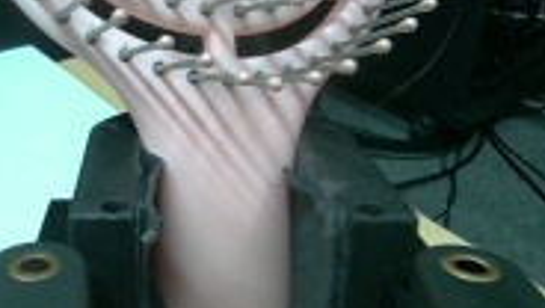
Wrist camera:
How far off is the point at x=185, y=170 from whoever took this picture in cm? Digits only.
Answer: 8.9
How far off is the handle at x=226, y=208 from whoever took this picture in cm? Digits only.
Answer: 9.1
How far off is the point at x=31, y=122 from whoever took this picture in cm? Digits only.
Answer: 38.0
How far off is the point at x=537, y=105 from whoever took this picture in cm? Digits only.
Answer: 188.9
How far off is the point at x=208, y=134 from whoever took this picture in cm? Digits only.
Answer: 8.9
How far off is the point at x=146, y=170 from whoever took this picture in cm? Digits only.
Answer: 8.8
